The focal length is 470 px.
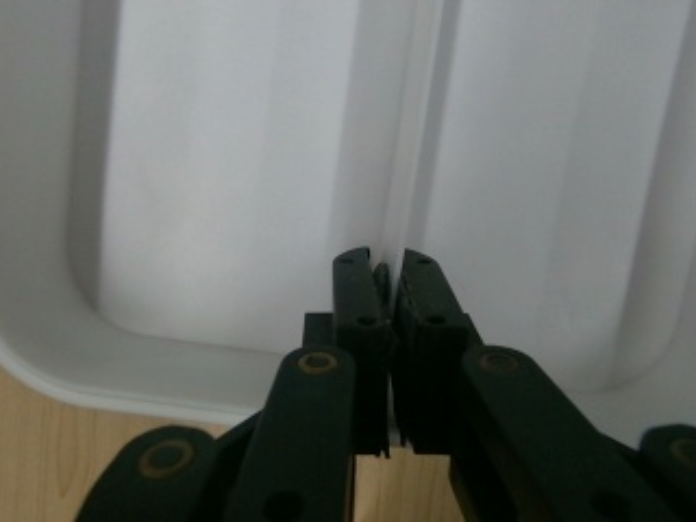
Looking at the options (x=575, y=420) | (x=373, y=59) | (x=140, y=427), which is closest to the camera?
(x=575, y=420)

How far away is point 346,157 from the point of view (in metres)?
0.20

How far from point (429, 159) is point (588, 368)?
0.12 m

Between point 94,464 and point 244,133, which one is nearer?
point 244,133

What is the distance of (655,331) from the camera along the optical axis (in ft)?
0.69

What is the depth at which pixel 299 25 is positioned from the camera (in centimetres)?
19.0

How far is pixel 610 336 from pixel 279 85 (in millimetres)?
179

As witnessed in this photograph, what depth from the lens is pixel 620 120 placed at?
0.20 meters

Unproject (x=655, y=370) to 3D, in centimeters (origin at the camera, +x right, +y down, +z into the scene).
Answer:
(13.4, 4.8, 20.9)

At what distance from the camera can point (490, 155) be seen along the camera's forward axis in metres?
0.20

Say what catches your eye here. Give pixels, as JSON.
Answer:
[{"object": "thin raised divider", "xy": [414, 131]}]

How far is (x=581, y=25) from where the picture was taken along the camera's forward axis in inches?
7.65

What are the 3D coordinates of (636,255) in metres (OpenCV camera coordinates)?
(0.125, -0.002, 0.207)

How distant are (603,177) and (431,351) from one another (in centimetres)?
16.0

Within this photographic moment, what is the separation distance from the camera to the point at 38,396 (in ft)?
0.80

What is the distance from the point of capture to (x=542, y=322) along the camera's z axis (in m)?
0.21

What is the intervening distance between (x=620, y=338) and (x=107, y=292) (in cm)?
22.5

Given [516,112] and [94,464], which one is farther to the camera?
[94,464]
